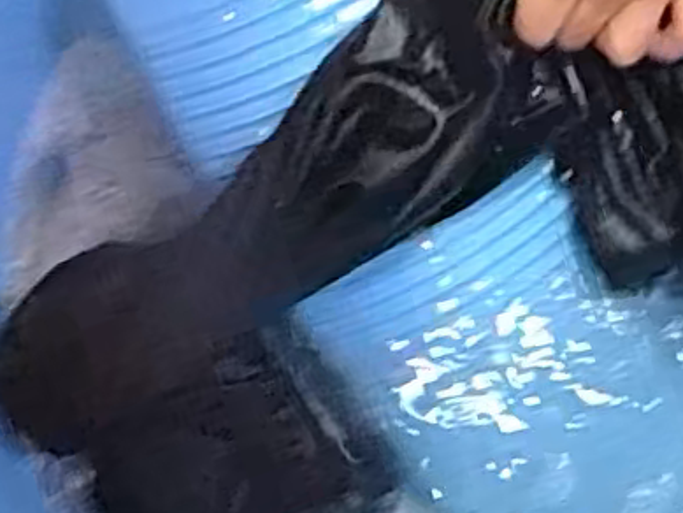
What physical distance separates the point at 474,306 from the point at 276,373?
9.8 cm

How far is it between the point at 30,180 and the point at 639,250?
292mm

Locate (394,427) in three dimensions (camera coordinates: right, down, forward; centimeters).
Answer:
(2.5, 8.1, 48.4)

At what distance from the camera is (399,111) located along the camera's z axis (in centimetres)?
42.0

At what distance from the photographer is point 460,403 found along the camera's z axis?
1.587 ft

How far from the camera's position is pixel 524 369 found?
48.1 centimetres

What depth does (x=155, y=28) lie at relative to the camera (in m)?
0.44

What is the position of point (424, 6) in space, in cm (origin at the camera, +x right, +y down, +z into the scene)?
(3.5, -10.5, 42.4)

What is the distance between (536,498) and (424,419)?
6.4 centimetres

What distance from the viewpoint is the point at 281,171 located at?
42.1 centimetres

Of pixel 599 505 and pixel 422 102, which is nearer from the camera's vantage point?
pixel 422 102

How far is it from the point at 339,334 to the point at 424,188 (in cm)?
9.2

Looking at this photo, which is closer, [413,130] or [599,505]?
[413,130]

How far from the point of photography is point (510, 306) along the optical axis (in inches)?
18.94

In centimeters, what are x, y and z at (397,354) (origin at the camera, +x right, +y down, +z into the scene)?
(2.7, 4.7, 48.7)

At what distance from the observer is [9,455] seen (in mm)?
466

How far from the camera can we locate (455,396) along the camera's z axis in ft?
1.59

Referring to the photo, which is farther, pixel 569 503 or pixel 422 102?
pixel 569 503

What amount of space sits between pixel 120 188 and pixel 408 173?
15.9 centimetres

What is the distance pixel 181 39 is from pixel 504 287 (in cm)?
18.5

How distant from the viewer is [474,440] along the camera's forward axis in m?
0.48
